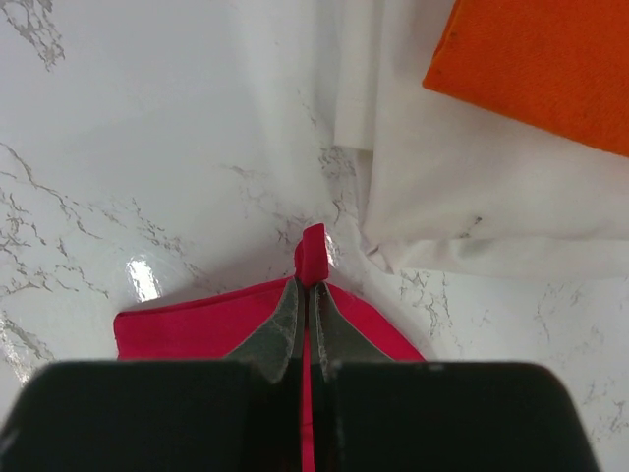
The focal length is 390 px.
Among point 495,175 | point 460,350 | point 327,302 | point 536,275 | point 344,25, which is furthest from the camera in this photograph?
point 460,350

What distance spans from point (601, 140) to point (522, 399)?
0.139 metres

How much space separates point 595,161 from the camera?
0.484ft

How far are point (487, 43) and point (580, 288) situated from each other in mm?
200

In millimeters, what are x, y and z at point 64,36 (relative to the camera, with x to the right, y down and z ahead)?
(-125, -100, 190)

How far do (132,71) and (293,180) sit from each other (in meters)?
0.101

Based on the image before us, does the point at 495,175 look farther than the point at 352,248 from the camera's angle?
No

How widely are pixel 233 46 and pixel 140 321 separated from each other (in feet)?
0.522

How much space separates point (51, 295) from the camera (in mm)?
211

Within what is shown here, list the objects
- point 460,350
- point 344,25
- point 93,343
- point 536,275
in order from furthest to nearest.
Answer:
1. point 460,350
2. point 93,343
3. point 536,275
4. point 344,25

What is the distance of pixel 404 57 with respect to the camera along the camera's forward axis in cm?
15.1

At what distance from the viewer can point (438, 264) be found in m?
0.206

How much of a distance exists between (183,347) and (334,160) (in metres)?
0.138

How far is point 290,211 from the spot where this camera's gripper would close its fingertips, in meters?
0.080

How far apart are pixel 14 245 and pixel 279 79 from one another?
0.169 metres

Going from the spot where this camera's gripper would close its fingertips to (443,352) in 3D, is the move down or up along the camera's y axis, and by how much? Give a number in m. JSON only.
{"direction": "down", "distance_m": 0.054}

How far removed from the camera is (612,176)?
0.491 ft

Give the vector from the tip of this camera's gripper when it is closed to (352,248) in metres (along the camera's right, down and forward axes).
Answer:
(0.025, -0.014, 0.079)

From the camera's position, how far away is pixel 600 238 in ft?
0.533

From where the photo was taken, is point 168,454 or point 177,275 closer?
point 168,454

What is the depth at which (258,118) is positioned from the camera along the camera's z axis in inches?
8.22

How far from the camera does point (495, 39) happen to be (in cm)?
12.6

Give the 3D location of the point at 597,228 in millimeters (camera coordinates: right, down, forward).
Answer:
(117, -3, 156)

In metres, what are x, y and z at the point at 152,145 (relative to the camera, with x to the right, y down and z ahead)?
(-0.086, -0.049, 0.204)

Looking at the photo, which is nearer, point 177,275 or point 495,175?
point 495,175

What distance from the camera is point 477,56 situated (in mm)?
129

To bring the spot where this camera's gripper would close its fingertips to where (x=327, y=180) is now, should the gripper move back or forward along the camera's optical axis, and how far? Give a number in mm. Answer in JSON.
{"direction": "forward", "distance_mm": 70}
